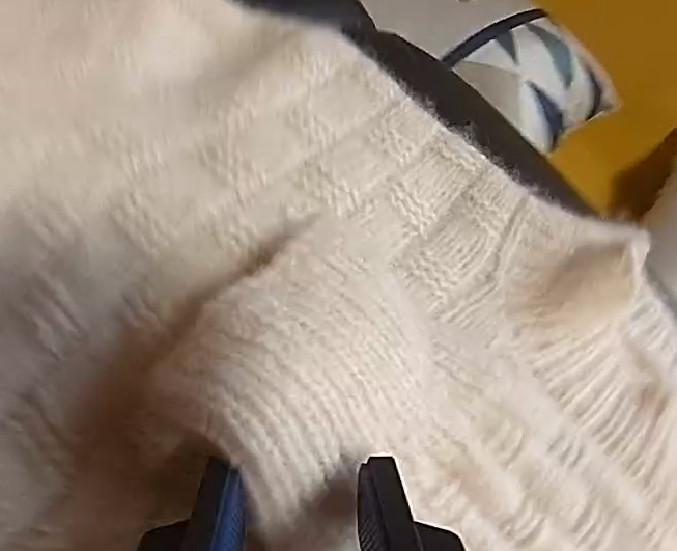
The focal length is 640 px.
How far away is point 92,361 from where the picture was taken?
131 mm

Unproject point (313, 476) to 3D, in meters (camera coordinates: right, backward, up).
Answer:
(-0.004, -0.113, -0.037)

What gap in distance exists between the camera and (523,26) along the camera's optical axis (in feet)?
1.90

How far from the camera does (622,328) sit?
0.657ft

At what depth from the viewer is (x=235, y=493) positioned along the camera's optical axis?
0.10m

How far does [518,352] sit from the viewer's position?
18.0 centimetres

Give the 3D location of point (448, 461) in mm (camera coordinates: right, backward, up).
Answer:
(27, -148, -44)

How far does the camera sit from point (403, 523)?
0.10 metres

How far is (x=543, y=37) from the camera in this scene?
59.1 cm

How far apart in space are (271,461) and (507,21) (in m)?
0.57

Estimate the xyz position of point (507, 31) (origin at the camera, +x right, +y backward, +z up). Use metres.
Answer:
(0.162, -0.563, 0.232)

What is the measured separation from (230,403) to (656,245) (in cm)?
56.3

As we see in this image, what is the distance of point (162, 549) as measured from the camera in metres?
0.09

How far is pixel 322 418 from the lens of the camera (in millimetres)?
118

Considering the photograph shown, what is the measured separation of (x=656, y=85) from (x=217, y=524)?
0.78m
